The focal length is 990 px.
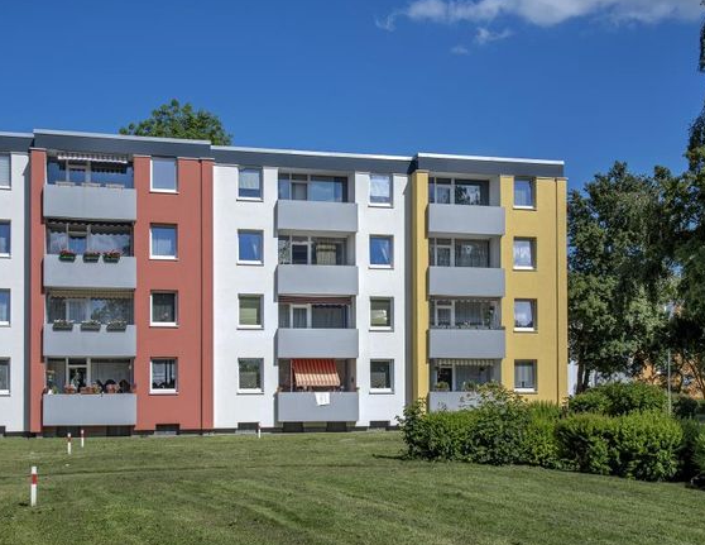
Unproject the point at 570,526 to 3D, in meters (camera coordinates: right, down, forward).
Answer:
(3.11, 3.62, 14.09)

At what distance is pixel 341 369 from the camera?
44161 mm

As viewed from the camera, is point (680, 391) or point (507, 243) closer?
point (507, 243)

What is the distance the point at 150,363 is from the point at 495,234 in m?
16.3

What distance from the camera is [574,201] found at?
5582 centimetres

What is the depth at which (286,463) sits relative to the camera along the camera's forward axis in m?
24.4

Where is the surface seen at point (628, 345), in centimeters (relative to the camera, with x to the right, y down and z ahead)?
(1499, 398, 5379)

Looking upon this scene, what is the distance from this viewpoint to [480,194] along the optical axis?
46.4 meters

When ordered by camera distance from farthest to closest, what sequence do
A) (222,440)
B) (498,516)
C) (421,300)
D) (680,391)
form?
(680,391) → (421,300) → (222,440) → (498,516)

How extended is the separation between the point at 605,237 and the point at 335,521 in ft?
142

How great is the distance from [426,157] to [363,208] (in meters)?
3.65

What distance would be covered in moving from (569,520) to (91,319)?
96.9 ft

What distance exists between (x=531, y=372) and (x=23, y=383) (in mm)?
22397

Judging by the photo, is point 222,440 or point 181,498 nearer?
point 181,498

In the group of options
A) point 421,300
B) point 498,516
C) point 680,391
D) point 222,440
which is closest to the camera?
point 498,516

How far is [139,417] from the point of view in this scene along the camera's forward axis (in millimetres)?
40302

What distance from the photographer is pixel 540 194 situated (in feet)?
151

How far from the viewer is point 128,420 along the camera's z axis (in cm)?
3983

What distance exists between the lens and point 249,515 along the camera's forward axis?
48.0 ft

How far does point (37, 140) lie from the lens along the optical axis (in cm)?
3977

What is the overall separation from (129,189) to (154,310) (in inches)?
202

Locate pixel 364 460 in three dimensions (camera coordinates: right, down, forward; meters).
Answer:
(0.30, 4.70, 24.63)
